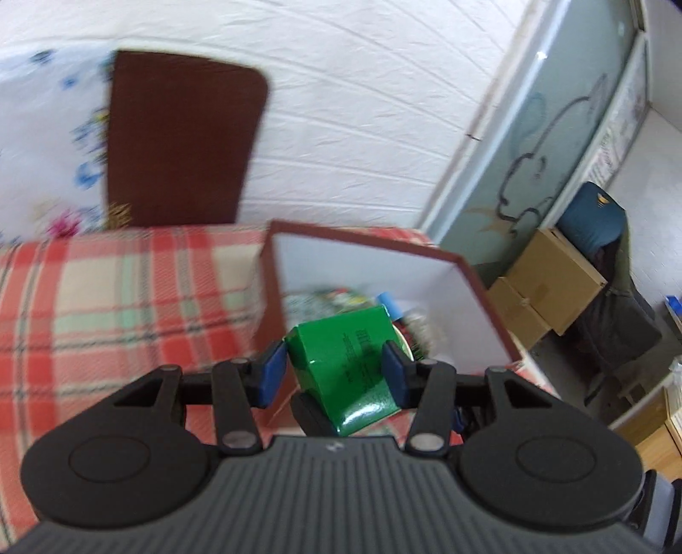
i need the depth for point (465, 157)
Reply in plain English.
Judging by eye, point (465, 157) is 25.0 inches from the camera.
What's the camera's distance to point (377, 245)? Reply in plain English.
Looking through the camera, point (377, 245) is about 14.3 inches away.
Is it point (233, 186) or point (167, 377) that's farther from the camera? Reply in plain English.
Measured from the camera, the farther of point (233, 186) and point (167, 377) is point (233, 186).
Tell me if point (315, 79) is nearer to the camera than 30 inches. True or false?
True.
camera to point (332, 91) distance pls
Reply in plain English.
The range from the camera to point (332, 91) is 15.9 inches.
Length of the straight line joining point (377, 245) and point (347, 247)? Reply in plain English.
A straight line from point (377, 245) to point (347, 247) would be 1.5 inches long.
